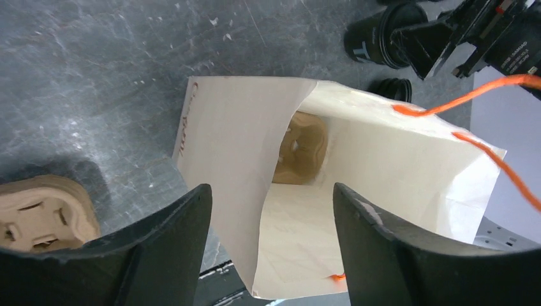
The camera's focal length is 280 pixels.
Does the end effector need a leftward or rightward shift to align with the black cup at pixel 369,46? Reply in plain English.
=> Right, judging by the image.
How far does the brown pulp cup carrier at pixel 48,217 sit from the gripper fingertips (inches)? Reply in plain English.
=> The fingertips are 10.9 in from the brown pulp cup carrier at pixel 48,217.
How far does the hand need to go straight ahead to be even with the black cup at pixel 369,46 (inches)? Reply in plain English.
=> About 11.4 in.
